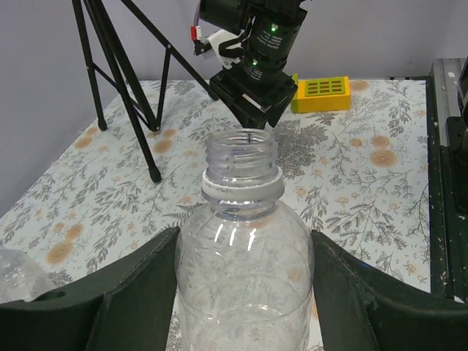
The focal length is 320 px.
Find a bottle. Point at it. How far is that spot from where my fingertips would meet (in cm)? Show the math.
Where the fingertips would meet: at (245, 237), depth ≈ 14.9 cm
Bottle: at (245, 252), depth ≈ 11.7 cm
Forward = object depth - fingertip depth = 11.7 - 14.9 = -3.2 cm
Right of the fingertips ≈ 0.0 cm
Down from the fingertips ≈ 0.2 cm
Straight-line distance = √(forward² + right² + down²) = √((-3.2)² + 0.0² + 0.2²) = 3.2 cm
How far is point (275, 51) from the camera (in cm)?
39.6
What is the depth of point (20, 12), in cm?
59.7
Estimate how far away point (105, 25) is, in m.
0.474
